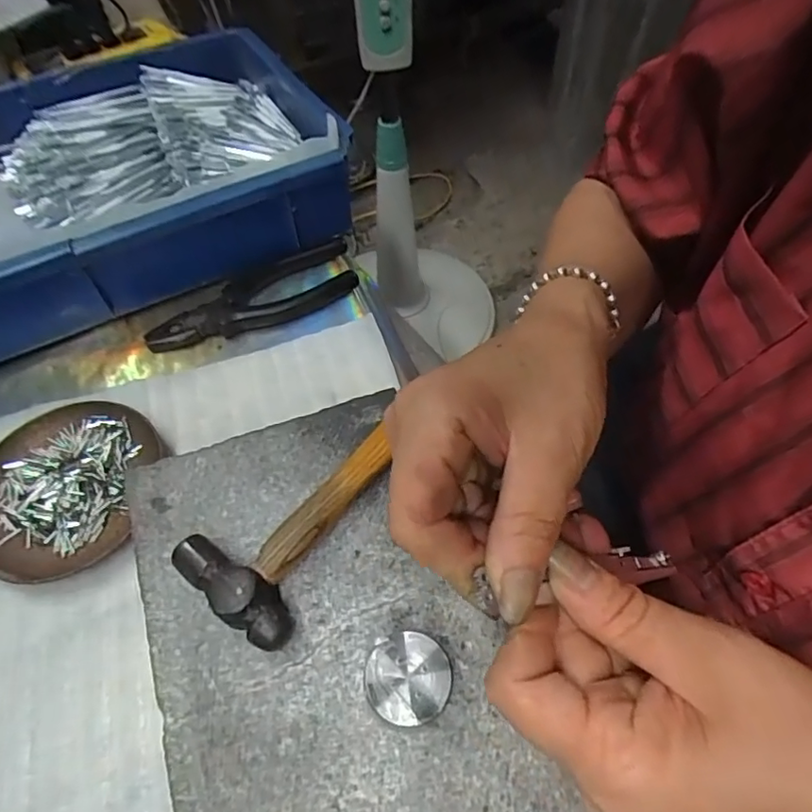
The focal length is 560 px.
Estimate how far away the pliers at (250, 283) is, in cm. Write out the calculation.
Edge pixels: (145, 343), (353, 271)
Actual size parallel to the image plane ≈ 16.7 cm
Size in pixels = √((353 − 145)² + (343 − 271)²) = 220 px
Depth = focal length × actual size / size in pixels = 560 × 16.7 / 220 = 42.5 cm
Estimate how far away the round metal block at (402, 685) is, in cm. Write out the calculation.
Edge pixels: (407, 630), (407, 727)
Actual size parallel to the image plane ≈ 3.9 cm
Size in pixels = 727 − 630 = 97 px
Depth = focal length × actual size / size in pixels = 560 × 3.9 / 97 = 22.5 cm
